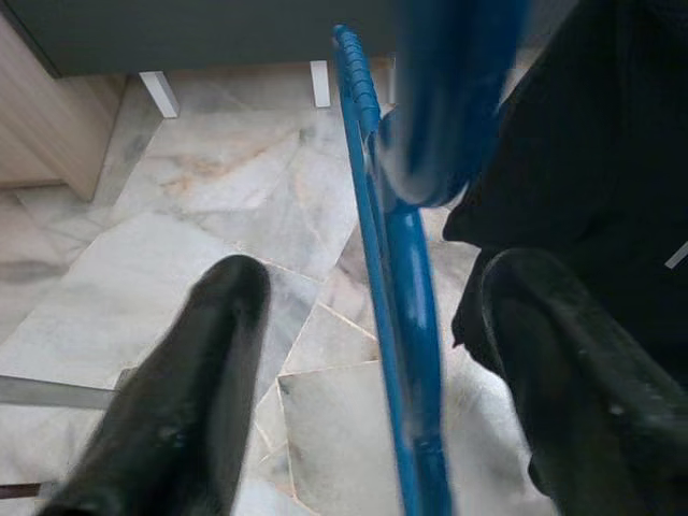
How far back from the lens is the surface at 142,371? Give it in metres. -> 0.066 m
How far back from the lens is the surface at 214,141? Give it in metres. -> 1.042 m
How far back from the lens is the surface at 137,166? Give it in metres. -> 1.011 m
